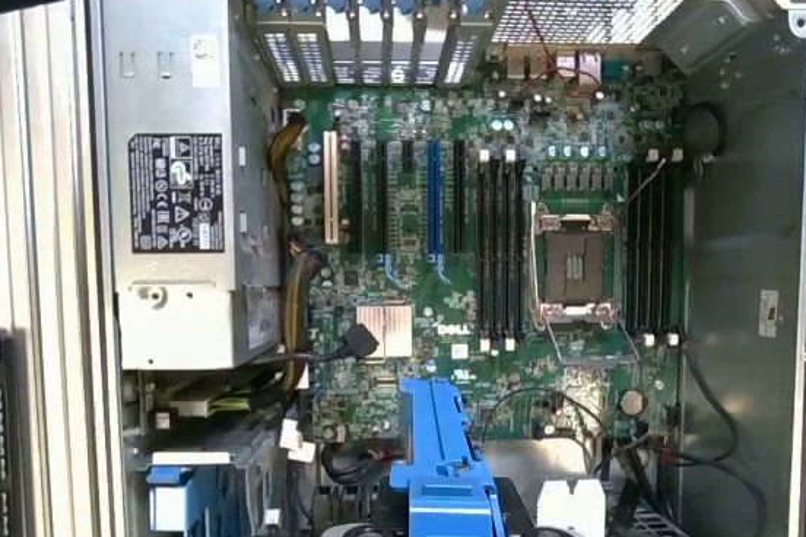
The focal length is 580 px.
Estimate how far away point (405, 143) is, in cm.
45.4
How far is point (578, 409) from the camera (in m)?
0.487
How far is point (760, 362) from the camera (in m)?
0.378
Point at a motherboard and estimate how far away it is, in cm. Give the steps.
Location: (495, 222)
Opposite edges: (482, 82), (499, 436)
Apparent span = sqrt((499 - 482)^2 + (436 - 82)^2) = 354 px
True span ≈ 29.2 cm
Depth = focal length * true span / apparent span = 580 * 29.2 / 354 = 47.8 cm
